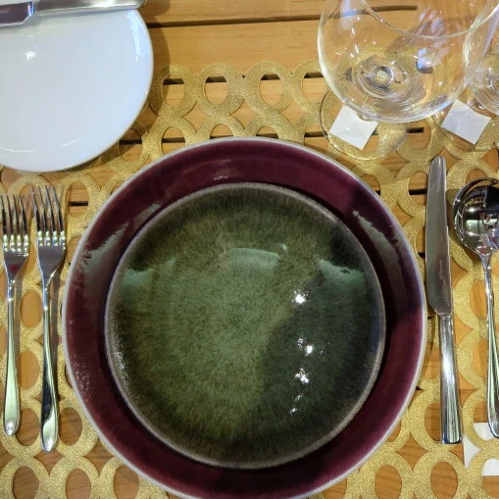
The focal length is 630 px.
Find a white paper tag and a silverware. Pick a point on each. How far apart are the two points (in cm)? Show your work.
White paper tag: pixel (494, 463), depth: about 49.6 cm
Silverware: pixel (442, 297), depth: about 49.1 cm
Offset across the image: about 13.8 cm
Depth offset = 49.6 - 49.1 = 0.5 cm
Straight-line distance = sqrt(offset across the image^2 + depth offset^2) = sqrt(13.8^2 + 0.5^2) = 13.8 cm
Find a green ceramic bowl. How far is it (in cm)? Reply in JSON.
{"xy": [245, 324], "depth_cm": 46.3}
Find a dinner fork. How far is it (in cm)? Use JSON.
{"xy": [47, 273], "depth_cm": 51.2}
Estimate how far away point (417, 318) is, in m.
0.45
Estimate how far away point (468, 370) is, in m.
0.50
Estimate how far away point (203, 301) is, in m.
0.47
